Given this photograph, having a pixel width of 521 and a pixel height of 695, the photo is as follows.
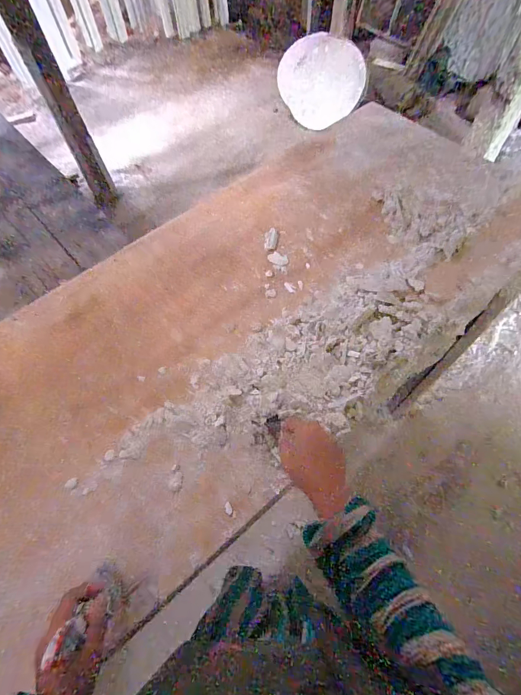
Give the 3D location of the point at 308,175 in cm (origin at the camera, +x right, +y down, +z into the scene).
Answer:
(11.6, -42.1, 88.9)

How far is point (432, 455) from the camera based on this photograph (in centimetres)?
134.1

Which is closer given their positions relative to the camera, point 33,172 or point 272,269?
point 272,269

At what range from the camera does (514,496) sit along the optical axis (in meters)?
1.274

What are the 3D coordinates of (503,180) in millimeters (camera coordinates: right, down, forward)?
(554, -380, 833)

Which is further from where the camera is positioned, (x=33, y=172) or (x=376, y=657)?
(x=33, y=172)

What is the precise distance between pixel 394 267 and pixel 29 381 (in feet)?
2.331

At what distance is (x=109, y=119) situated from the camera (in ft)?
7.627

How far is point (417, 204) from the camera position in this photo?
0.794 m

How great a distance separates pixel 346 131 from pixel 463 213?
0.418 m

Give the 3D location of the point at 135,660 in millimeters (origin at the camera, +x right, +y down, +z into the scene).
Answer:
(-149, 375, 423)

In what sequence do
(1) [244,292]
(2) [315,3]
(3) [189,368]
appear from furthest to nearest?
(2) [315,3] → (1) [244,292] → (3) [189,368]

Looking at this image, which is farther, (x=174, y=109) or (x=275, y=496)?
(x=174, y=109)

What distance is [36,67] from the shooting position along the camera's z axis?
139.6 centimetres

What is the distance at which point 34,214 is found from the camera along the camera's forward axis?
4.089ft

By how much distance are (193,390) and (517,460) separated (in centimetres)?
132.0

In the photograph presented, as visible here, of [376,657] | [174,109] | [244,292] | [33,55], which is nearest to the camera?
[376,657]

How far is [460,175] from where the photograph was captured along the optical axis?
86.5 centimetres

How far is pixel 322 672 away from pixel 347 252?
666 mm

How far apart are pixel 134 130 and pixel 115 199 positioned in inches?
32.95

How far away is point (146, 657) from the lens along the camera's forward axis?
426mm

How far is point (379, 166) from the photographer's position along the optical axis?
88.2 cm

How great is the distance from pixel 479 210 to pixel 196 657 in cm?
91.6
